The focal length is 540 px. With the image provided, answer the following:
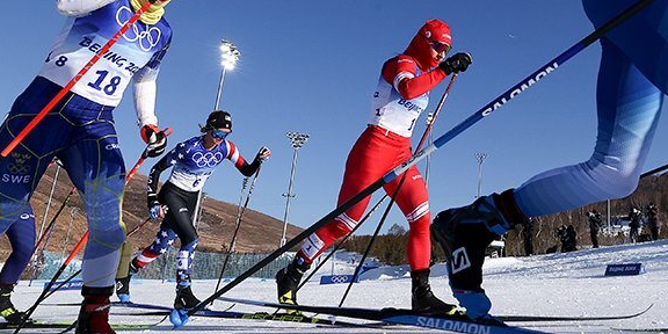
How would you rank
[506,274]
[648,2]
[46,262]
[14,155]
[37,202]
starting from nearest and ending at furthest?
[648,2] → [14,155] → [506,274] → [46,262] → [37,202]

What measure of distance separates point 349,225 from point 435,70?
155cm

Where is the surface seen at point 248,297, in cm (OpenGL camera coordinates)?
(-125, -192, -799)

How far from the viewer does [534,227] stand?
30162mm

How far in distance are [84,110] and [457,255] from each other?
77.2 inches

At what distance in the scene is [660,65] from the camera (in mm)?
1741

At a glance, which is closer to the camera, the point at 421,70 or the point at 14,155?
the point at 14,155

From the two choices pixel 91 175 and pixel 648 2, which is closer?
pixel 648 2

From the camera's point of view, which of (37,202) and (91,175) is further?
(37,202)

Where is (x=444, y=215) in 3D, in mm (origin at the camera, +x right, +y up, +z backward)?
(486, -212, -2376)

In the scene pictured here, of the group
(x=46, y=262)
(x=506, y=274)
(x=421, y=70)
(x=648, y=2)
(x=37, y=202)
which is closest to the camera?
(x=648, y=2)

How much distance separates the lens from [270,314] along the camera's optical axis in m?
4.11

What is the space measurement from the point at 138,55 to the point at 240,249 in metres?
77.1

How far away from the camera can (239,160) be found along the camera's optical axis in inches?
287

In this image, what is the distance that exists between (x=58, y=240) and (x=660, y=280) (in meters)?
64.3

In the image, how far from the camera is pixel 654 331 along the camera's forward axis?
294cm

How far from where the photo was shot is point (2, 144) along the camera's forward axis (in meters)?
2.71

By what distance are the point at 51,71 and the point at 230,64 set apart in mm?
24373

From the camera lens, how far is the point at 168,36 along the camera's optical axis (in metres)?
3.26

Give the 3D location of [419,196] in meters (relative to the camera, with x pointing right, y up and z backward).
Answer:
(0.66, -0.23, -4.17)

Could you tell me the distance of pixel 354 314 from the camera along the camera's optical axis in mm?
2739

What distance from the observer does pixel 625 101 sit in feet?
7.11

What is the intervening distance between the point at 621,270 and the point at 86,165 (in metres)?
11.3
